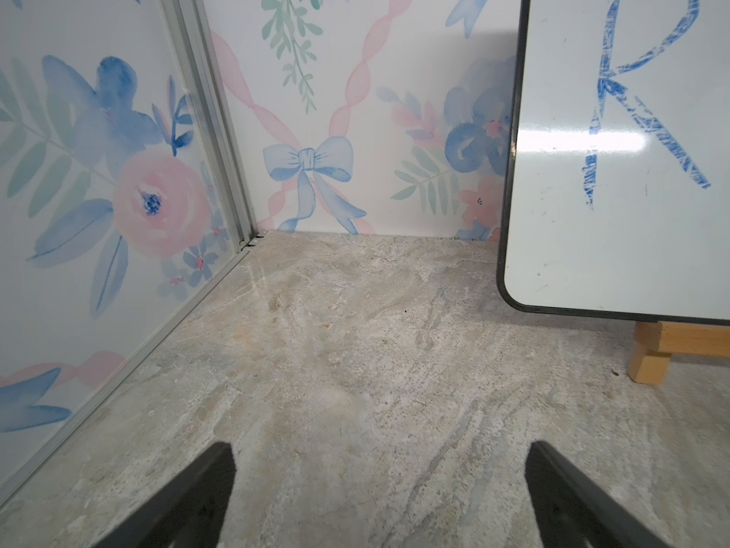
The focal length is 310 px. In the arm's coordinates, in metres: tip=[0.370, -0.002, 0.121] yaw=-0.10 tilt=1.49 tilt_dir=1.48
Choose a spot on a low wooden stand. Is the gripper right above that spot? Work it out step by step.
Low wooden stand: pixel (663, 339)
Where the gripper would land: below the image
Gap right in the image ~ 0.194 m
Gap up in the image ~ 0.106 m
Image right, in the arm's axes = (cos(yaw), sin(yaw)) = (cos(-0.10), sin(-0.10)) = (0.995, -0.100)
Image up, in the arm's axes = (-sin(yaw), cos(yaw)) = (0.100, 0.995)
Move = gap right * image right + gap up * image up = 0.194 * (0.995, -0.100) + 0.106 * (0.100, 0.995) = (0.204, 0.086) m
Target = tip + move = (0.370, -0.002) + (0.204, 0.086) = (0.574, 0.084) m
Distance to move = sqrt(0.204**2 + 0.086**2) = 0.221 m
Lined up (within 0.02 m)? 0.221 >= 0.02, so no
